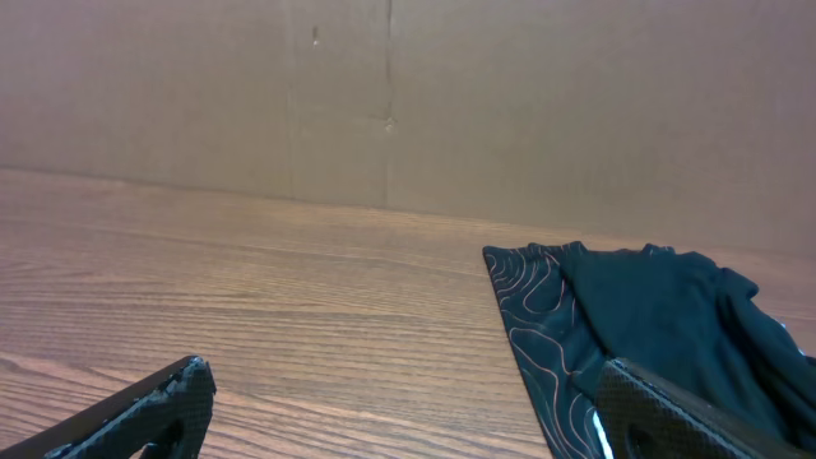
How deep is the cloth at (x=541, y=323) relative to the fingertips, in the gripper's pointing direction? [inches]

Looks like 10.2 inches.

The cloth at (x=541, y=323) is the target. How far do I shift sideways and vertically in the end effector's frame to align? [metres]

The gripper should go 0.132 metres right and 0.182 metres down.

